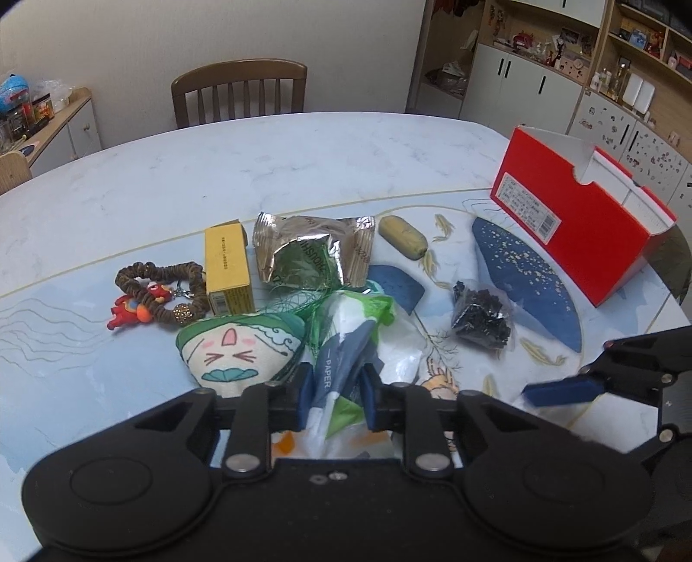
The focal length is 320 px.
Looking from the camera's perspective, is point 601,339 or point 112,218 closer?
point 601,339

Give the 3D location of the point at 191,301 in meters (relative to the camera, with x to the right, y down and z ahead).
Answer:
(-0.114, 0.005, 0.230)

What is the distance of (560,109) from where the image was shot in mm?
1492

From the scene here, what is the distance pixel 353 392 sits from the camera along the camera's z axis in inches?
5.34

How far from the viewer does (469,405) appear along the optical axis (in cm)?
8.5

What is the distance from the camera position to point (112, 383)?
17.7 cm

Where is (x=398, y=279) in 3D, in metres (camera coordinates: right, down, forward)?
(0.048, -0.012, 0.267)

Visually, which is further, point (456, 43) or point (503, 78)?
point (456, 43)

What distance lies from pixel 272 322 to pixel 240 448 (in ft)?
0.387

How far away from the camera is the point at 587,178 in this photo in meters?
0.443

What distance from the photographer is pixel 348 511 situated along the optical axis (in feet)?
0.157

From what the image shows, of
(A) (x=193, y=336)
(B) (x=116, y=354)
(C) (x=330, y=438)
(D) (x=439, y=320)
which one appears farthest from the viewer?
(D) (x=439, y=320)

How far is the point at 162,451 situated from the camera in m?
0.057

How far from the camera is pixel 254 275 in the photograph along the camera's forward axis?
25.4cm

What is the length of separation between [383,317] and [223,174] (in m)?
0.294

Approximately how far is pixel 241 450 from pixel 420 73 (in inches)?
133.26

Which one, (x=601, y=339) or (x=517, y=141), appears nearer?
(x=601, y=339)

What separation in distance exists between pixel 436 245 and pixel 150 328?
0.866 ft

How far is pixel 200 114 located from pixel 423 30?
2.610m

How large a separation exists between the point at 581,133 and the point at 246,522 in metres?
2.333

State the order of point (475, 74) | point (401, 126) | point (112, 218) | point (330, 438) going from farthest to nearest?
1. point (475, 74)
2. point (401, 126)
3. point (112, 218)
4. point (330, 438)

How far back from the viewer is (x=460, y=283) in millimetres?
258

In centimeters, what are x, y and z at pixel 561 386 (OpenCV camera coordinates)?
(13.7, 5.7, 16.0)
